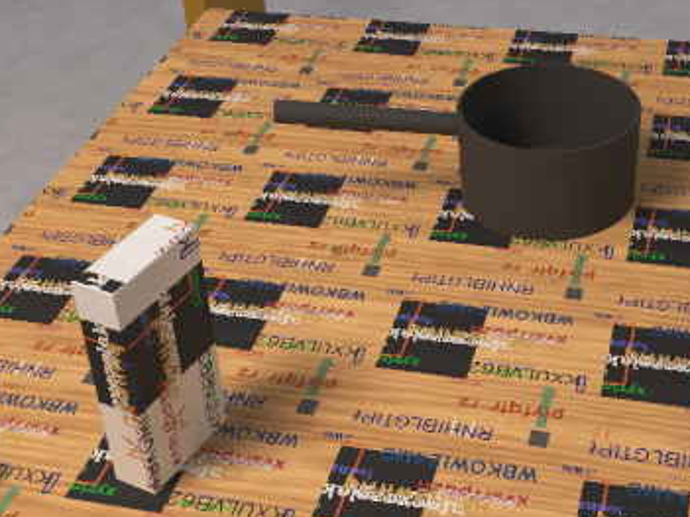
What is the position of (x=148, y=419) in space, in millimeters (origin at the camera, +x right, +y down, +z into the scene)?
(-135, 111, 909)

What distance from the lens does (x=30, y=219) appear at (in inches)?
49.28

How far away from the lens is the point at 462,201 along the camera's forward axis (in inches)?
47.99

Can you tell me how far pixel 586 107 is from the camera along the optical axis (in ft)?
4.078

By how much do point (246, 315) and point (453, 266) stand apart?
7.33 inches

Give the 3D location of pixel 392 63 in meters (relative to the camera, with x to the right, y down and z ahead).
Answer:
(0.054, -0.223, 1.466)

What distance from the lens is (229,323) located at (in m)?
1.096

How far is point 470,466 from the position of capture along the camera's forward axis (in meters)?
0.936

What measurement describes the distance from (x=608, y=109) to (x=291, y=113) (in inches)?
12.28

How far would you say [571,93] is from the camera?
124.4 cm

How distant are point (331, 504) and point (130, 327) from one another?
19.1 centimetres

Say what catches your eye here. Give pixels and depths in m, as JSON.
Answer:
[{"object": "pot", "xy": [523, 120], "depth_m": 1.267}, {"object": "box", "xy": [152, 350], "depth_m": 0.891}]

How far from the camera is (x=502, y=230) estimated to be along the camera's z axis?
46.05 inches

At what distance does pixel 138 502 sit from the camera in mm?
936

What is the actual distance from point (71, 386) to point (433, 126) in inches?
15.20
